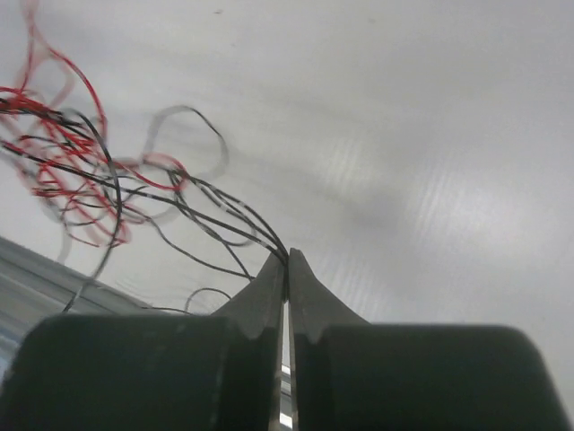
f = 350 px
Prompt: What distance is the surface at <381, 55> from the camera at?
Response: About 24.8 centimeters

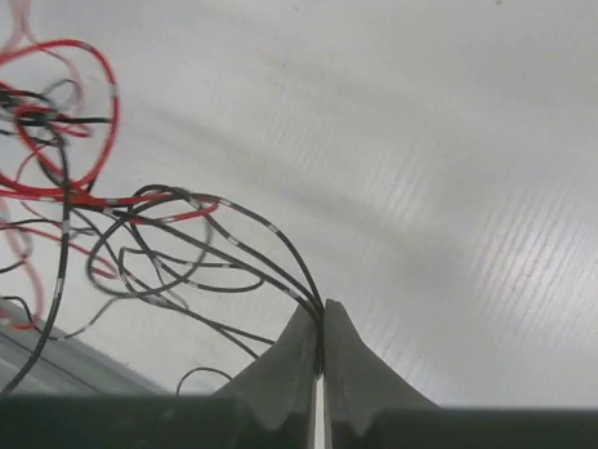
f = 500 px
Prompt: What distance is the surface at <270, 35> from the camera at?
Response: About 28.4 centimeters

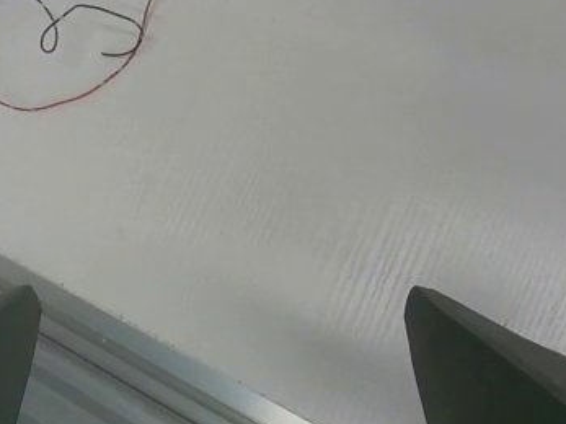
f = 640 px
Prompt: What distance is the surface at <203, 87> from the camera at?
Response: About 37.7 centimeters

